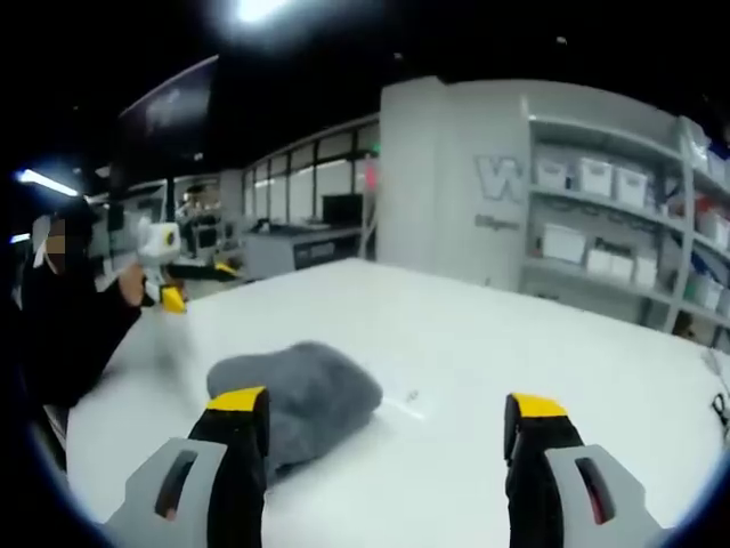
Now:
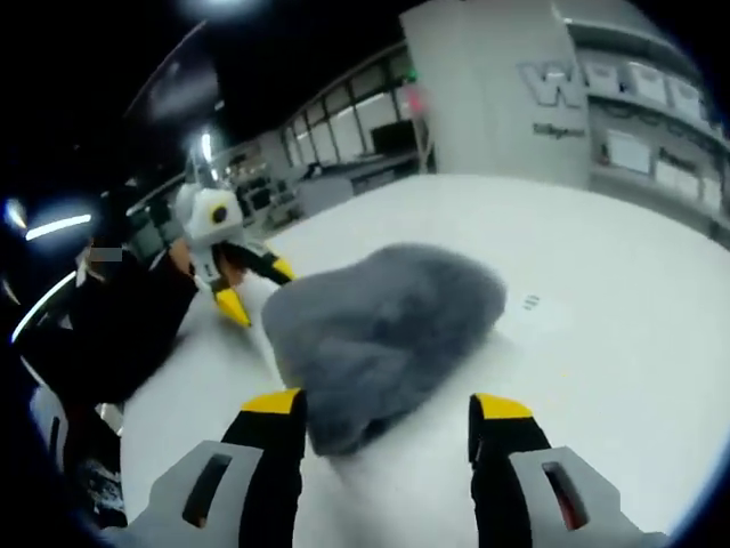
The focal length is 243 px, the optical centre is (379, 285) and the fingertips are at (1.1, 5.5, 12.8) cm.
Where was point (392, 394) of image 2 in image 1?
[295, 448]
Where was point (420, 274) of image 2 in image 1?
[323, 370]
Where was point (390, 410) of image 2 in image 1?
[294, 459]
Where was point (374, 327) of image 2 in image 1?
[287, 402]
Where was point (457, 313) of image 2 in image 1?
[345, 403]
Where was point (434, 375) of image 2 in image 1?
[324, 440]
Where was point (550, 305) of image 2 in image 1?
[426, 399]
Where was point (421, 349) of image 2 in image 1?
[318, 422]
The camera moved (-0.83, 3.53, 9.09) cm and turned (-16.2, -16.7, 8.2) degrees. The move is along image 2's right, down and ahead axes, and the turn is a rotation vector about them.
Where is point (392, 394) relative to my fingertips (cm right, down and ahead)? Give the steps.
Match in image 1: (295, 448)
Lens distortion: too large to triangulate
Depth ≈ 13.9 cm
Right of the camera ≈ 0.8 cm
Down from the camera ≈ 6.7 cm
From the fingertips = (right, down, depth) - fingertips = (0.8, 6.7, 13.9) - (1.1, 5.5, 12.8) = (-0.3, 1.2, 1.1) cm
Would closing now pinch that exact spot? maybe
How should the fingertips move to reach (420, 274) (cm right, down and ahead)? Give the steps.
Match in image 1: (323, 370)
Lens distortion: too large to triangulate
Depth ≈ 19.4 cm
Right of the camera = (x - centre x) · depth / focal length = (420 - 379) · 19.4 / 243 = 3.3 cm
Down from the camera = (y - centre y) · depth / focal length = (274 - 285) · 19.4 / 243 = -0.9 cm
From the fingertips = (right, down, depth) - fingertips = (3.3, -0.9, 19.4) - (1.1, 5.5, 12.8) = (2.2, -6.4, 6.6) cm
Would closing now pinch that exact spot? no
